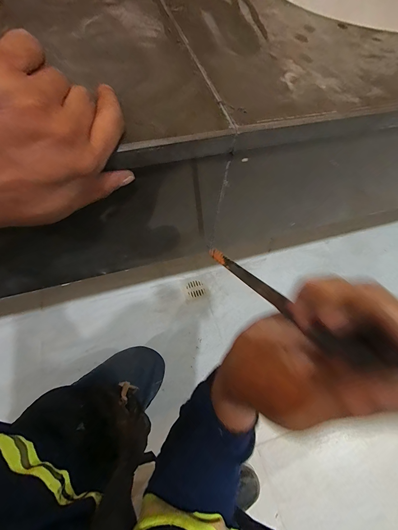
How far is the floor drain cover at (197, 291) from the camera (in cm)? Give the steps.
Endpoints: (185, 289), (206, 289)
Actual span ≈ 8.3 cm
Apparent span = 206 - 185 = 21 px
Focal length ≈ 250 px
Distance from the camera = focal length * actual span / apparent span = 250 * 8.3 / 21 = 98.8 cm
